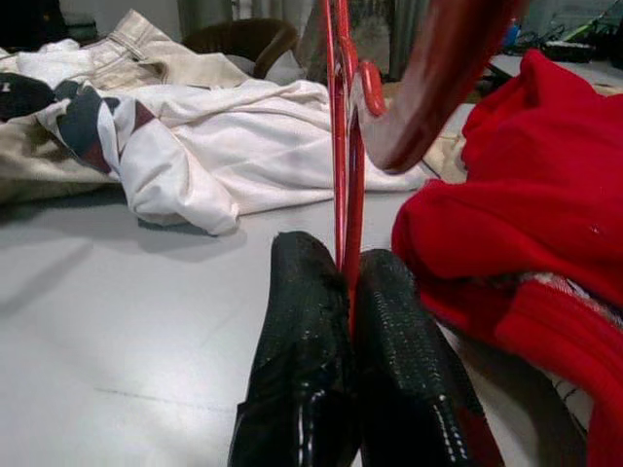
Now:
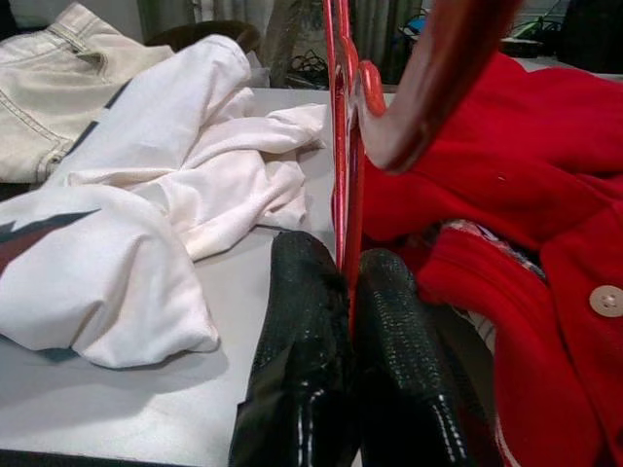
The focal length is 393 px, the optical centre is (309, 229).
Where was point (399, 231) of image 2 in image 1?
[472, 273]
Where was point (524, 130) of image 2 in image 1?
[609, 171]
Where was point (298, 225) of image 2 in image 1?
hidden
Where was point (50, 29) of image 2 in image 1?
[111, 37]
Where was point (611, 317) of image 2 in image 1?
out of view
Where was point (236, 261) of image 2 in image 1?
hidden
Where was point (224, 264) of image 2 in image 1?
hidden
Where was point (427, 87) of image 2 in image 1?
on the gripper
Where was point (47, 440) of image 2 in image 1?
out of view
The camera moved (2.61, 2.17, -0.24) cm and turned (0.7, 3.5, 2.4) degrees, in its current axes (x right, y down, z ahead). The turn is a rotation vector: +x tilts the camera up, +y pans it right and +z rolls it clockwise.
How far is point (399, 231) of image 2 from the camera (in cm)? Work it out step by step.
Match in image 1: (472, 273)
Lens distortion: small
Corrected for the turn = (472, 273) rotated by (-0.7, -3.5, -2.4) degrees = (446, 271)
Shift in x = 446 - 399 = 47 px
Pixels from centre = 446 - 309 = 137 px
Depth = (focal length * move right - pixels from centre * move ahead) / shift = (393 * 2.61 - 137 * (-0.24)) / 47 = (1025.73 - (-32.88)) / 47 = 1058.61 / 47 = 22.5 cm
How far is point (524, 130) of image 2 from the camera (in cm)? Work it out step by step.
Match in image 1: (609, 171)
Lens distortion: small
Corrected for the turn = (609, 171) rotated by (-0.7, -3.5, -2.4) degrees = (570, 167)
Shift in x = 570 - 524 = 46 px
Pixels from centre = 570 - 309 = 261 px
Depth = (focal length * move right - pixels from centre * move ahead) / shift = (393 * 2.61 - 261 * (-0.24)) / 46 = (1025.73 - (-62.64)) / 46 = 1088.37 / 46 = 23.7 cm
